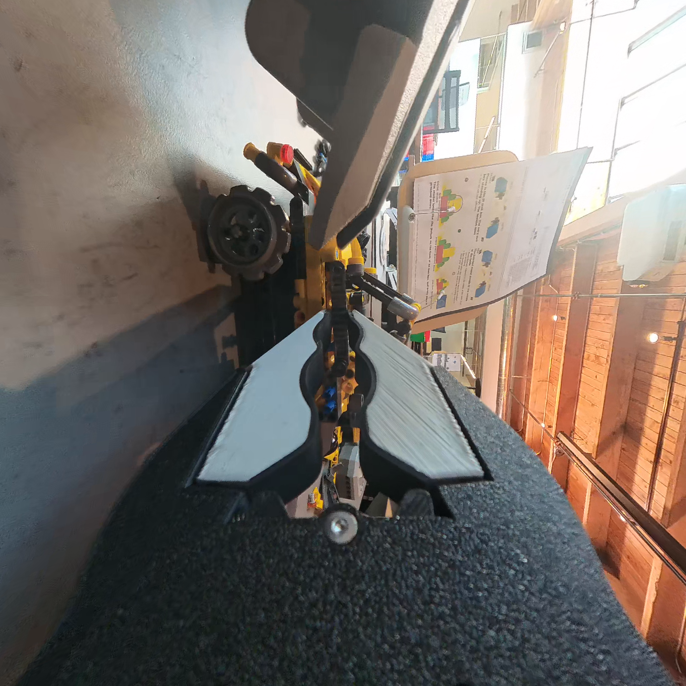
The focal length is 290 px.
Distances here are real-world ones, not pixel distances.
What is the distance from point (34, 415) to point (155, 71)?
0.404 feet

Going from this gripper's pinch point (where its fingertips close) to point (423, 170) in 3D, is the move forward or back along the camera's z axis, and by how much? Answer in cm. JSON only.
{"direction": "forward", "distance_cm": 32.3}

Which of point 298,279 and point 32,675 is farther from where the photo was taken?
point 298,279

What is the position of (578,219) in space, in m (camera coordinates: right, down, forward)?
(3.397, -1.777, 4.143)

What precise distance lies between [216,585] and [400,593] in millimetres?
28

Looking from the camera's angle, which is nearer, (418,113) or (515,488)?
(515,488)

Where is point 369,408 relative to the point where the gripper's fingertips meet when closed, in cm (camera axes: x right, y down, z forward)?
(0.8, 3.3, -7.1)

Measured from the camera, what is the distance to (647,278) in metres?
2.527

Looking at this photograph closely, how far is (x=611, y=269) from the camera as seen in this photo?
4.307 m

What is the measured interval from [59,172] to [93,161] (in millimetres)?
12

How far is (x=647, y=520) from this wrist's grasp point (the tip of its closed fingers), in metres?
4.516

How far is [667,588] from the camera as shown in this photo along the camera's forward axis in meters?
2.920

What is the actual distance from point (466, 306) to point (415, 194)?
29.1cm

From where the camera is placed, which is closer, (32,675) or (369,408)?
(32,675)

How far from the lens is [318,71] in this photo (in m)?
0.092

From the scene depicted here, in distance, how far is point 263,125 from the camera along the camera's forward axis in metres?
0.177

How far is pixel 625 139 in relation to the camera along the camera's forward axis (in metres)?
4.899

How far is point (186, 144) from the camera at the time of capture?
121 millimetres

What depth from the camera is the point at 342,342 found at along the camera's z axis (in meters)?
0.140

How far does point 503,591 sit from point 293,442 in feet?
0.156

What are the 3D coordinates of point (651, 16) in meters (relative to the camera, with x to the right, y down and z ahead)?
(4.829, -5.103, 4.505)

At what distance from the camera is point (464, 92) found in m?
3.746

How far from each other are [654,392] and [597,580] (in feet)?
16.363

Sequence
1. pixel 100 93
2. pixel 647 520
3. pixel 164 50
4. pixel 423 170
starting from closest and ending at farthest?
pixel 100 93 < pixel 164 50 < pixel 423 170 < pixel 647 520

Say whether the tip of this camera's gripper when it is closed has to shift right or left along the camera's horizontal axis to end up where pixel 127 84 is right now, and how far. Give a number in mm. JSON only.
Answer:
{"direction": "left", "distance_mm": 71}

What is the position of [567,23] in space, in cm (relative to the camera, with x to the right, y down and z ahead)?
(387.4, -551.9, 496.5)

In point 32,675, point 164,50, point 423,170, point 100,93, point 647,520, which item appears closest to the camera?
point 32,675
